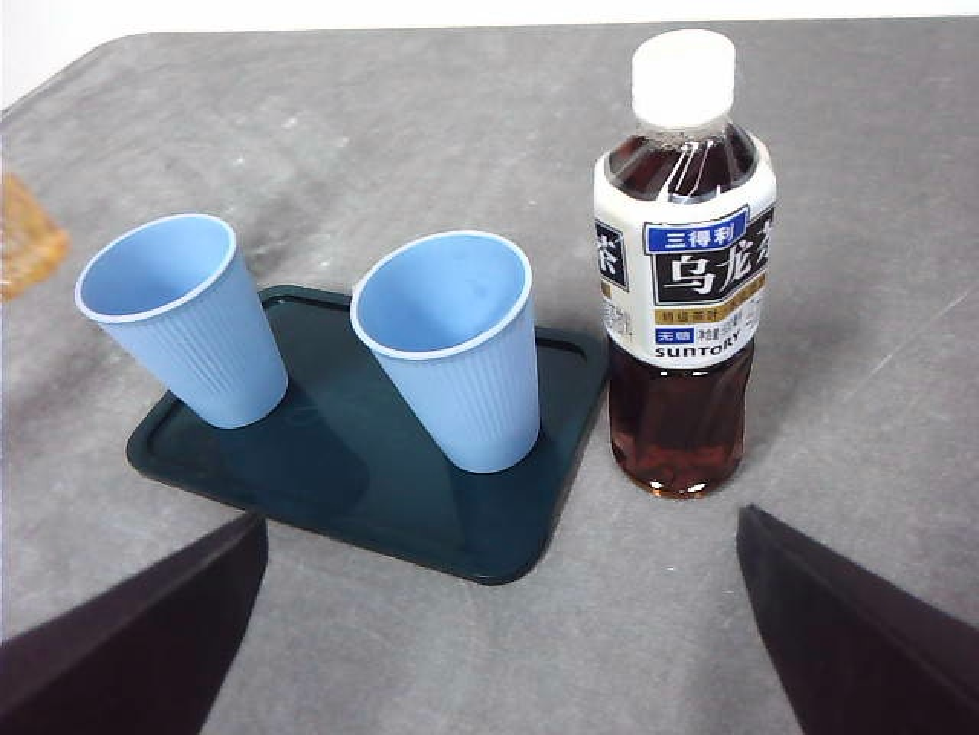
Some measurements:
### What is the current distance between the fingertips and the tray at (352, 490)? Answer in cm.
26.2 cm

